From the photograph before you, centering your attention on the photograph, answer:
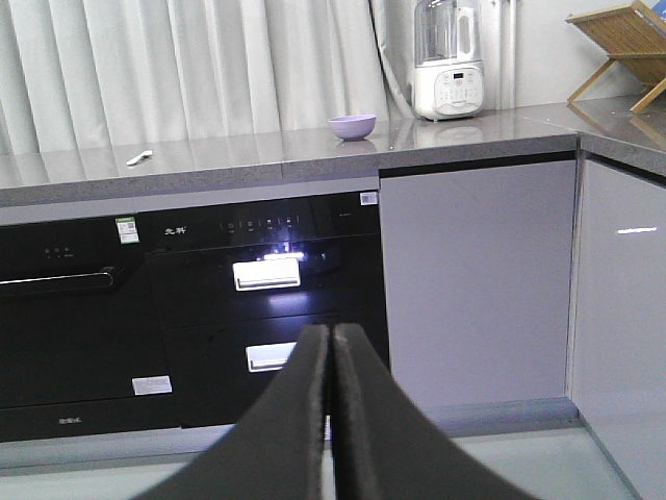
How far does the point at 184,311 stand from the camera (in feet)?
4.43

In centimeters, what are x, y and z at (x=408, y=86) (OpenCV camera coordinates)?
(25.9, -50.9, 181.8)

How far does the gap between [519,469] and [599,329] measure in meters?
0.43

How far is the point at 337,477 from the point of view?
10.2 cm

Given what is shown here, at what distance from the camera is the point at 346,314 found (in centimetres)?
136.0

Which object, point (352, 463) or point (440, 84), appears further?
point (440, 84)

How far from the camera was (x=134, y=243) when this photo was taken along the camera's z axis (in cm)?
129.0

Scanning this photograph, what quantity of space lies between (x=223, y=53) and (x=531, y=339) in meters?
1.30

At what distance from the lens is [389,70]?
1.77m

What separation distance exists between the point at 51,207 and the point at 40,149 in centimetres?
74.9

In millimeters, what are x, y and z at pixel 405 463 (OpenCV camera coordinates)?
(9, 30, 67)

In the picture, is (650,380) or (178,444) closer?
(650,380)

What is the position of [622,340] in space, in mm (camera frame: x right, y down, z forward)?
(603, 224, 1101)

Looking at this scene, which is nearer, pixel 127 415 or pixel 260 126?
pixel 127 415

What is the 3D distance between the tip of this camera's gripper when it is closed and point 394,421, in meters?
0.04

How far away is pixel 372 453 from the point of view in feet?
0.23

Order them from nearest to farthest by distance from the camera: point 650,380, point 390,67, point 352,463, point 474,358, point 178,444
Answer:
point 352,463 < point 650,380 < point 474,358 < point 178,444 < point 390,67

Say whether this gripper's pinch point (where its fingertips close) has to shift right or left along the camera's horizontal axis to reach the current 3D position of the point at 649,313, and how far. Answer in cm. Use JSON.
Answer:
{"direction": "right", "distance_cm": 59.6}

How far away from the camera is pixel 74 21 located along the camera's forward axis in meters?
1.72

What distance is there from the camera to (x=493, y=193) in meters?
1.25

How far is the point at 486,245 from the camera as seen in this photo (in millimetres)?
1295

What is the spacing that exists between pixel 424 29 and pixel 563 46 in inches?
18.47

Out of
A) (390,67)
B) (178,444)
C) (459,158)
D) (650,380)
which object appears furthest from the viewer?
(390,67)

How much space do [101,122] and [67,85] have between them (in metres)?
0.15

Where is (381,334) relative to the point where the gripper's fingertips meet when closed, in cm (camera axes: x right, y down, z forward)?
(12.6, 23.9, 126.1)

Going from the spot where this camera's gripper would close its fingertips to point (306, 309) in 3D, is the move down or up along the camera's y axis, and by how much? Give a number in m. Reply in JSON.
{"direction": "down", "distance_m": 0.170}

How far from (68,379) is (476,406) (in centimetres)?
111.4
